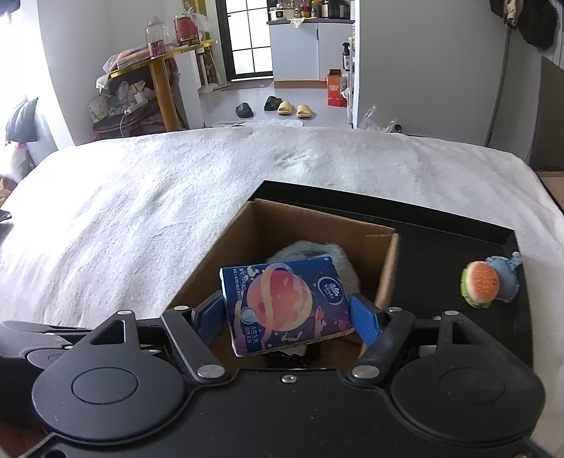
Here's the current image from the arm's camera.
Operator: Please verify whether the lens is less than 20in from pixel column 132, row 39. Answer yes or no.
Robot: No.
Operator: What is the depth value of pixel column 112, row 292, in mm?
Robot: 297mm.
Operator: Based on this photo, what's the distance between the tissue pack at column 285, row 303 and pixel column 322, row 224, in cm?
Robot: 13.0cm.
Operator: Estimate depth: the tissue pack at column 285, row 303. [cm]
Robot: 11.9cm.
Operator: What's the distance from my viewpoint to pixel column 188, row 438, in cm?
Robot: 3.5cm.
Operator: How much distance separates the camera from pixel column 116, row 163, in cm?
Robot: 58.8cm.
